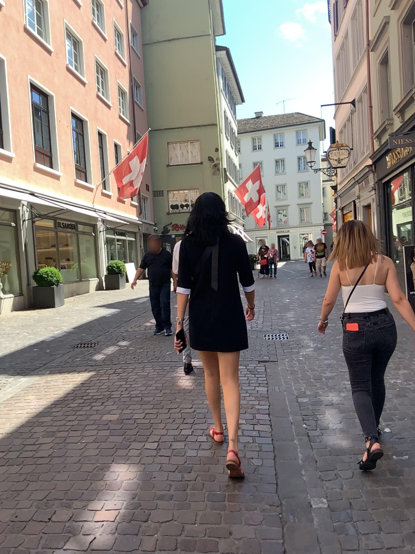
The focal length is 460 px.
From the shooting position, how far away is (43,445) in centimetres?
323

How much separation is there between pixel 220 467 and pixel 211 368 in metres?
0.63

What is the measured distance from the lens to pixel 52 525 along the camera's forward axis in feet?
7.43

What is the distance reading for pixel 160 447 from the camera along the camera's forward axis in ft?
10.3

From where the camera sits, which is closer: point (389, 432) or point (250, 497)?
point (250, 497)

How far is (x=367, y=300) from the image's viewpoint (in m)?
2.91

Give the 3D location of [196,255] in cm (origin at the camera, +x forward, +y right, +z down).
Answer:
(289, -7, -13)

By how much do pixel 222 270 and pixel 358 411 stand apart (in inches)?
49.7

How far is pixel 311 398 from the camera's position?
4.03 m

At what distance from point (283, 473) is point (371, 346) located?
951mm

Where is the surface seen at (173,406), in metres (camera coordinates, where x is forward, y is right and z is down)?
(3.94, -0.30, 1.12)

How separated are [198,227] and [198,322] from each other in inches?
23.4

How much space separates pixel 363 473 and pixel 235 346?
104 cm

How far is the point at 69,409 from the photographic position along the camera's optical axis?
3.95 meters

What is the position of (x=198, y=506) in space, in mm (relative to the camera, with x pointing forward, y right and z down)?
(2406, -50, 1204)

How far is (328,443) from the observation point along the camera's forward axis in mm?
3131

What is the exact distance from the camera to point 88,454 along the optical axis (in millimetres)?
3059

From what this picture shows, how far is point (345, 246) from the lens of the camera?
2.96 meters

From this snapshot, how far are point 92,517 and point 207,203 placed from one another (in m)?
1.83
